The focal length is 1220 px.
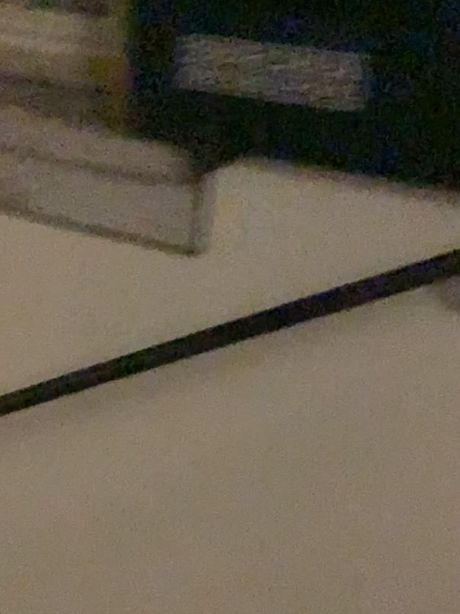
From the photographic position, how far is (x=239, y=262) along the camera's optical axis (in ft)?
5.94

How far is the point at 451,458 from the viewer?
5.77 ft

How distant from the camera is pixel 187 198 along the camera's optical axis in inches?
71.3

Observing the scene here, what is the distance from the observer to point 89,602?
215cm

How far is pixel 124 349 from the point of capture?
195 centimetres

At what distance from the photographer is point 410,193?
1.64 meters

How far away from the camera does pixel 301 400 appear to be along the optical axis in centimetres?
184

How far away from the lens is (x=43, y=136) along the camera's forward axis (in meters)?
1.88

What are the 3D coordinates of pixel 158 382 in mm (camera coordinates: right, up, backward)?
(-114, -122, -1940)

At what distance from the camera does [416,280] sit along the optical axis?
1701 millimetres

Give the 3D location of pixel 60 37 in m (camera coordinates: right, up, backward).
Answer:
(-0.28, 0.44, -2.04)
